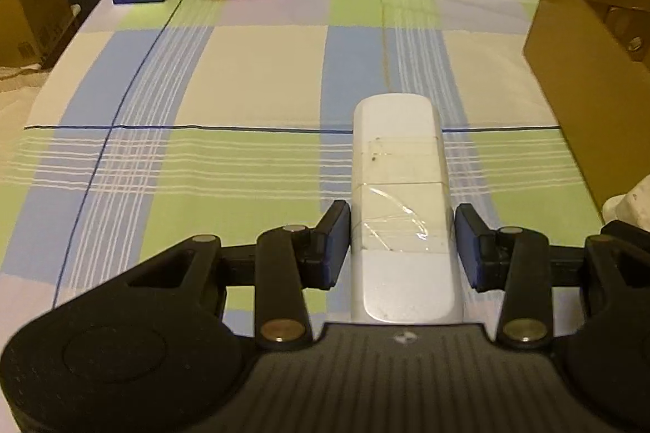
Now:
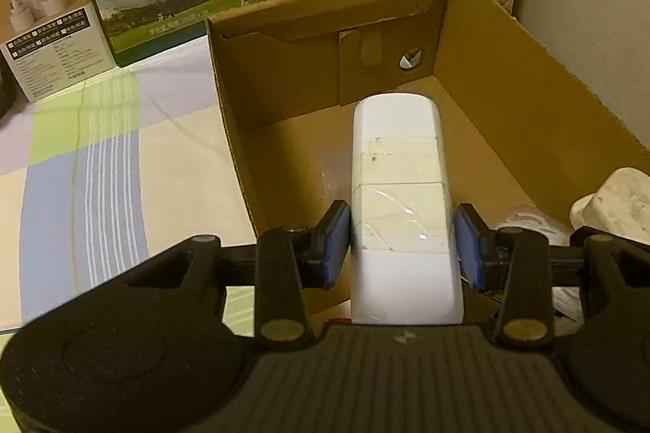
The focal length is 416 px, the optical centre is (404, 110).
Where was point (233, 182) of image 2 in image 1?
[523, 80]
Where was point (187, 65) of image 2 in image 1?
[477, 4]
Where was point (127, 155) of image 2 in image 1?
[435, 43]
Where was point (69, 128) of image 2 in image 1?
[373, 12]
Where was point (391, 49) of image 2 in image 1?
[630, 31]
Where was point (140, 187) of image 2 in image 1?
[450, 64]
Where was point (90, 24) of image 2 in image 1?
out of view
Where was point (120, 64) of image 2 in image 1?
out of view
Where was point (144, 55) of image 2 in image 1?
out of view
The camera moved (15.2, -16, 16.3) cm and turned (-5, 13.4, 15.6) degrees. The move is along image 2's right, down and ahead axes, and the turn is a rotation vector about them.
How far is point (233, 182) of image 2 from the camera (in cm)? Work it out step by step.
In image 1: (523, 80)
Lens distortion: too large to triangulate
Estimated depth ≈ 32.6 cm
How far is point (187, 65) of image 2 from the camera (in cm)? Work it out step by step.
In image 1: (477, 4)
Lens distortion: too large to triangulate
Estimated depth ≈ 41.2 cm
